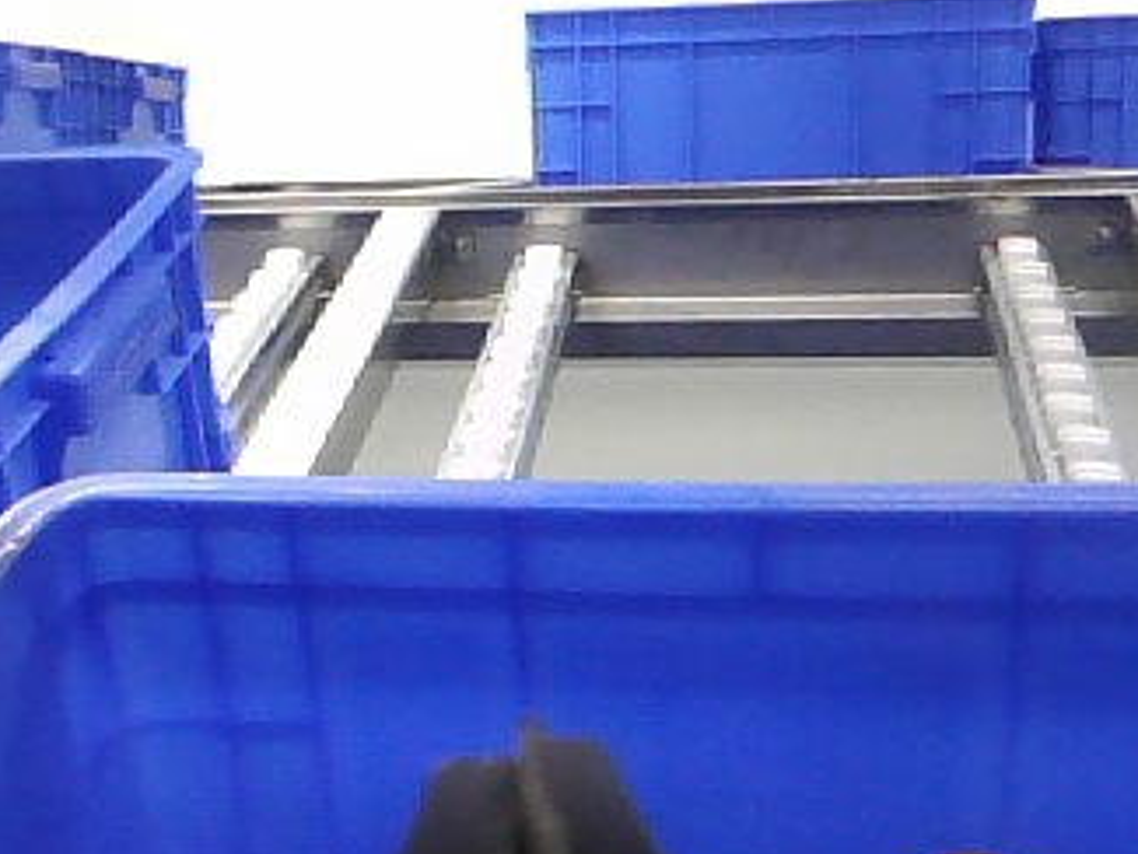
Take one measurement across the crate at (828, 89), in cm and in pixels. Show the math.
Actual size ≈ 37.5 cm
Edge pixels: (538, 101), (1028, 81)
Size in pixels = √((1028 − 538)² + (101 − 81)²) = 490 px
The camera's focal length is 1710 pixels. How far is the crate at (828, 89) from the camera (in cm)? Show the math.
Depth = focal length × actual size / size in pixels = 1710 × 37.5 / 490 = 130.9 cm
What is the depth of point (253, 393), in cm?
94.0
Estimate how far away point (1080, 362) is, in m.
0.877
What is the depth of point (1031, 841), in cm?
48.7
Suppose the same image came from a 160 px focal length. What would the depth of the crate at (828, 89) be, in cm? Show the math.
Depth = focal length × actual size / size in pixels = 160 × 37.5 / 490 = 12.2 cm
